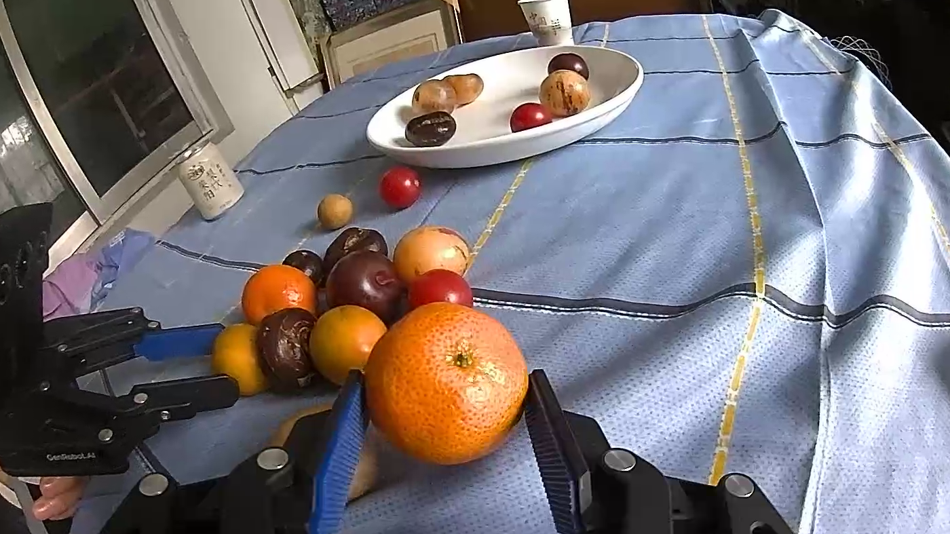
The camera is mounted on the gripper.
- Before I do anything, I need to know how wide the tangerine at (446, 349) is. Roughly is fine. Reply in plain English.
- The true width of the tangerine at (446, 349) is 4 cm.
- Please tell me the depth of the tangerine at (446, 349) as seen from the camera. Roughly is fine. Reply in plain English.
- The tangerine at (446, 349) appears at a camera distance of 11 cm.
